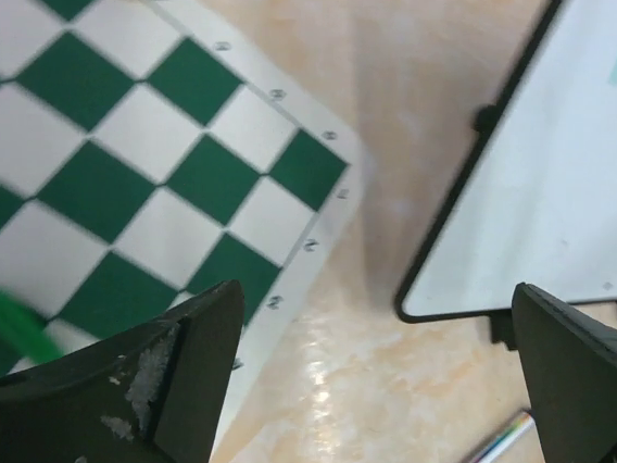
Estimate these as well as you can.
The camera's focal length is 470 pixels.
Point x=253, y=278 lies at roughly 250 mm from the camera.
Point x=462, y=74 lies at roughly 330 mm from the camera.
Point x=279, y=213 lies at roughly 261 mm from the camera.
